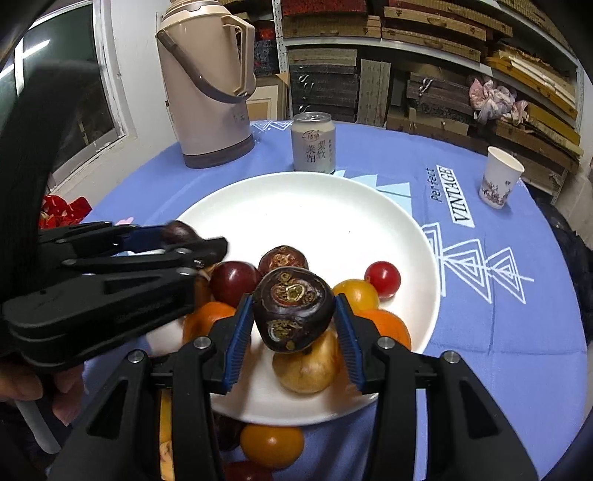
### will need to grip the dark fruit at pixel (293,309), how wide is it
roughly 4.1 cm

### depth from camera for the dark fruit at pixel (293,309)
The depth is 10.3 cm.

